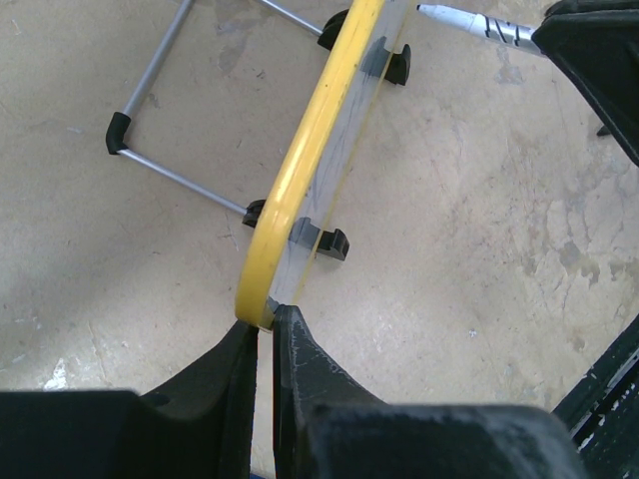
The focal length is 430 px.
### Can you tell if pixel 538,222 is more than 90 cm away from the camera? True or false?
False

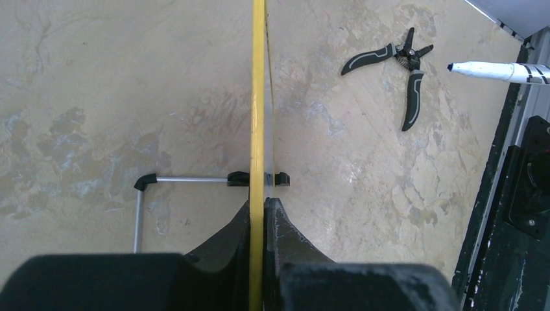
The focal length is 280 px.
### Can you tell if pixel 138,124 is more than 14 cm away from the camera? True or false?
True

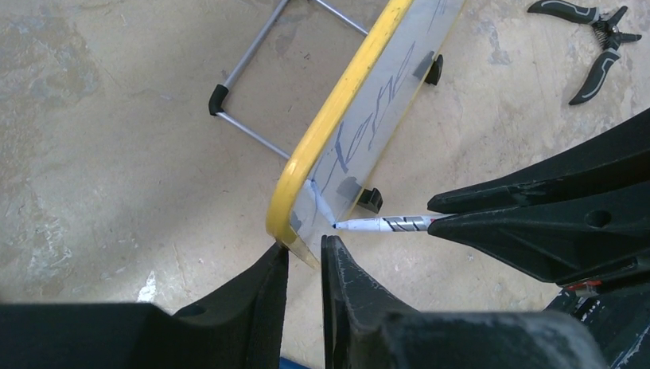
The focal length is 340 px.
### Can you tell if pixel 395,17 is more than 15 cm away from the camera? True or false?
False

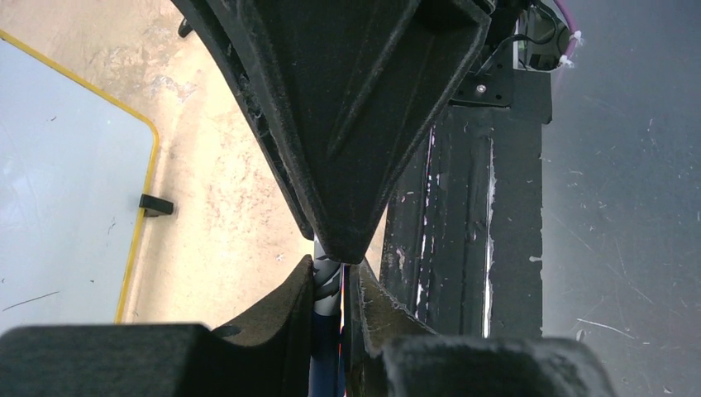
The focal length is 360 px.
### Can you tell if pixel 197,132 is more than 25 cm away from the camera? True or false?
True

